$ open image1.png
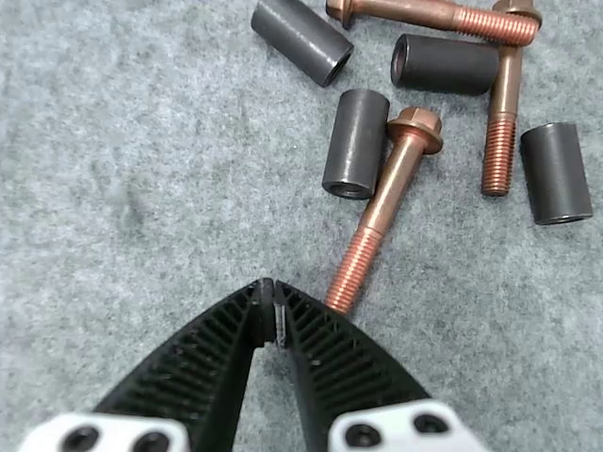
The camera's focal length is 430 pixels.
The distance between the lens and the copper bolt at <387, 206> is fourteen centimetres.
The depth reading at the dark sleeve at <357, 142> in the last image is fourteen centimetres.
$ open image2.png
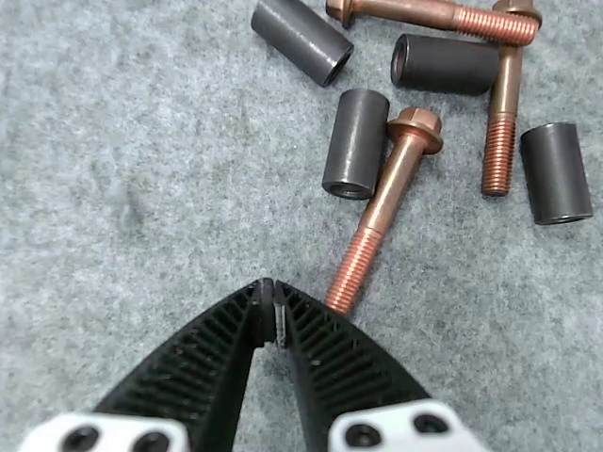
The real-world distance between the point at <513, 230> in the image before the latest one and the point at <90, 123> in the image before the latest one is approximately sixteen centimetres.
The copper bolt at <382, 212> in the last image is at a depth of fourteen centimetres.
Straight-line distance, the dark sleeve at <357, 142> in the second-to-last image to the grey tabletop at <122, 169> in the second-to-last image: eight centimetres.
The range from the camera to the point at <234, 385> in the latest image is ten centimetres.
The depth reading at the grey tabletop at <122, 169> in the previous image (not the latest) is fifteen centimetres.
